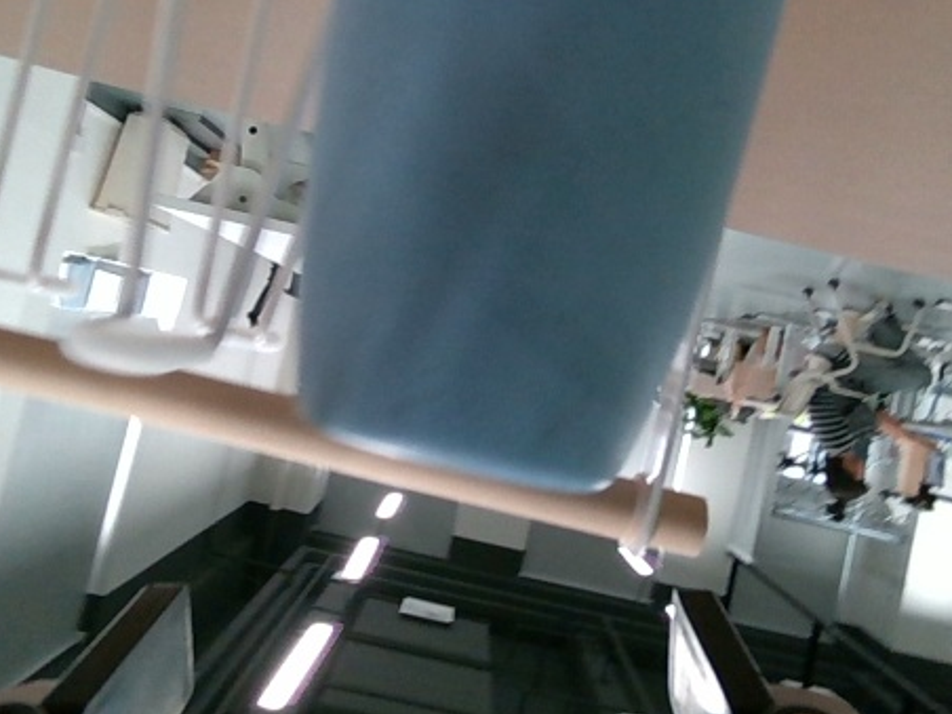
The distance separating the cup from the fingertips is 0.096 meters.
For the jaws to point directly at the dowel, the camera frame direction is up.
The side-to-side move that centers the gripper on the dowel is 0.087 meters to the left.
